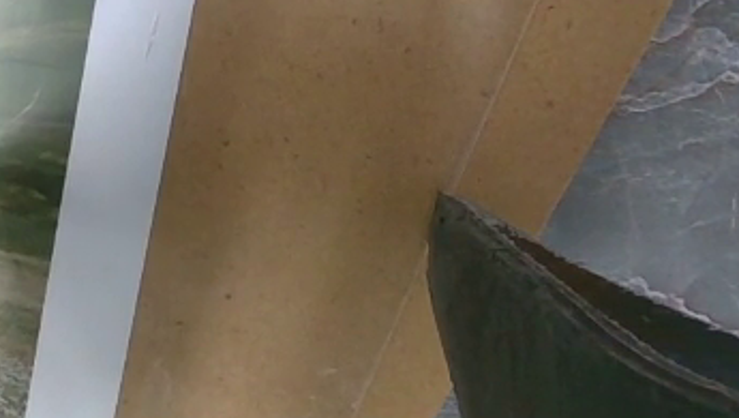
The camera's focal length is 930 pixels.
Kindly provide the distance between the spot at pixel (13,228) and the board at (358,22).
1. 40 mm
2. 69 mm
2.
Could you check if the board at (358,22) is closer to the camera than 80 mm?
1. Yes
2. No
2.
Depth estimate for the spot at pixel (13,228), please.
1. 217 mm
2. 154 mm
2.
